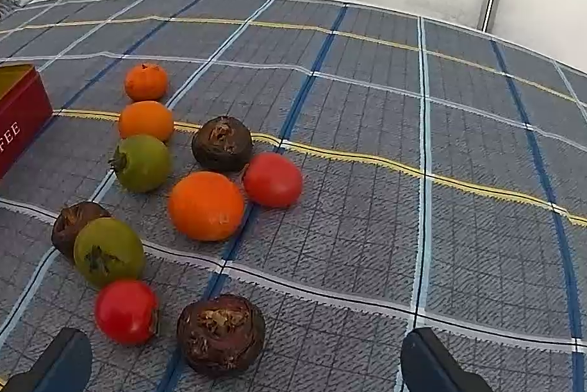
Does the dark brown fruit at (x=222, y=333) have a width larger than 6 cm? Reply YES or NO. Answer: NO
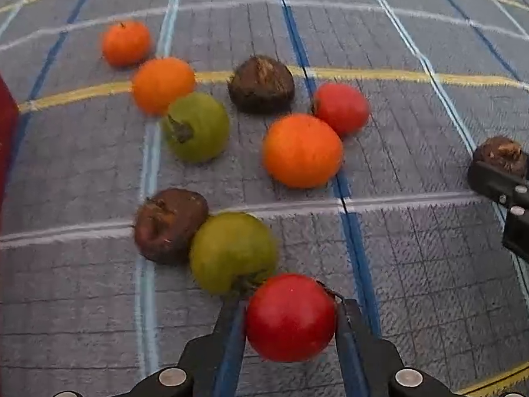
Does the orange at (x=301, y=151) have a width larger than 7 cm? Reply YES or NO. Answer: NO
